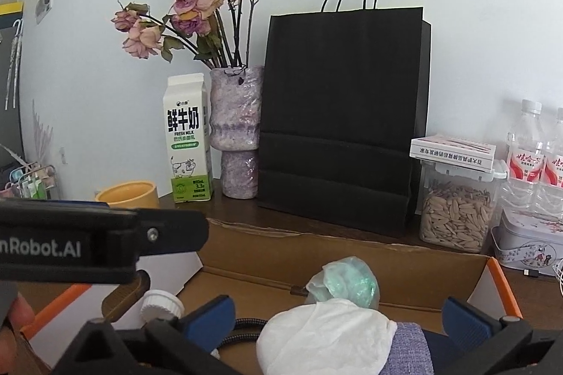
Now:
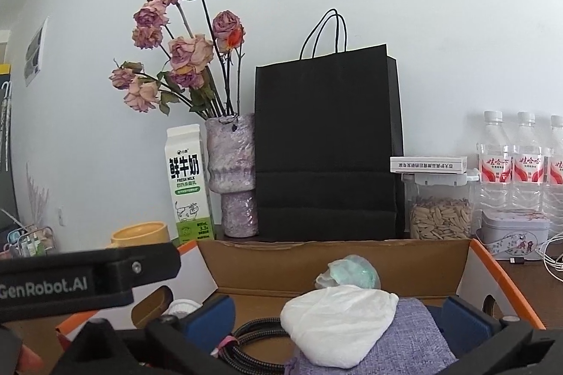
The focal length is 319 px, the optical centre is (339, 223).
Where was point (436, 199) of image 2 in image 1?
[454, 186]
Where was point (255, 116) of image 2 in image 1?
[265, 69]
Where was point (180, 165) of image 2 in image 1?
[178, 117]
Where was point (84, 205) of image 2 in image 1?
[87, 145]
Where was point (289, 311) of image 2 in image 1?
[266, 339]
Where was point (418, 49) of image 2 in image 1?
[457, 17]
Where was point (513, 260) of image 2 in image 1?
[528, 272]
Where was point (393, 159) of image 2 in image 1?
[414, 142]
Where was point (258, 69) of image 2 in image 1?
[273, 18]
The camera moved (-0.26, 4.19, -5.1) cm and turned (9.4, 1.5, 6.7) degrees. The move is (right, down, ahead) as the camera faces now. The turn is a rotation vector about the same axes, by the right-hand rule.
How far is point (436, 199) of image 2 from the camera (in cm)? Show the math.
In image 1: (454, 186)
Lens distortion: too large to triangulate
Estimated depth ≈ 46.3 cm
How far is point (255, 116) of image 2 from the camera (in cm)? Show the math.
In image 1: (265, 69)
Lens distortion: too large to triangulate
Estimated depth ≈ 53.7 cm
